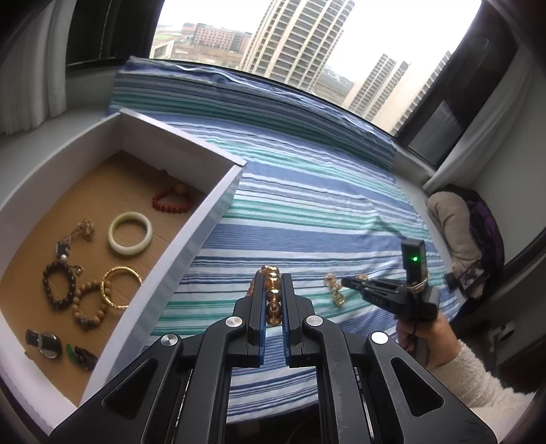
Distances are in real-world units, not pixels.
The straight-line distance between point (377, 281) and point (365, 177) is 55.1 cm.
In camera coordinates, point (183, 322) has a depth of 25.1 cm.
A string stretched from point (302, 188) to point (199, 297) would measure 37.5 cm.
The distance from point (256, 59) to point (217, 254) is 73.8 cm.
